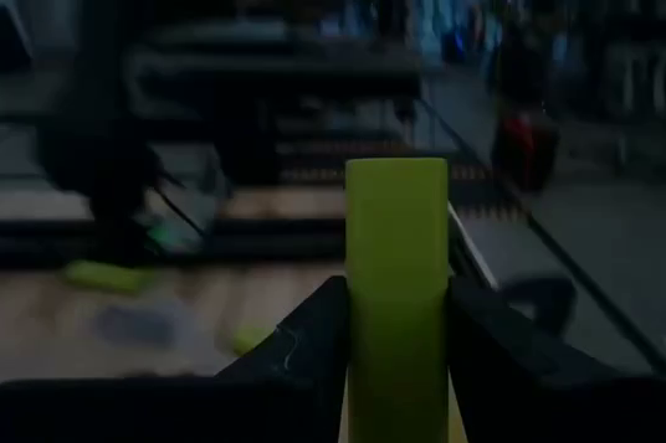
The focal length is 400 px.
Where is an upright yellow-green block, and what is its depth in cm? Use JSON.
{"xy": [398, 298], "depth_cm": 9.2}
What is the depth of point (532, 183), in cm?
244.7
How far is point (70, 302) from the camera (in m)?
0.38
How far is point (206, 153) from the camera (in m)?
0.61
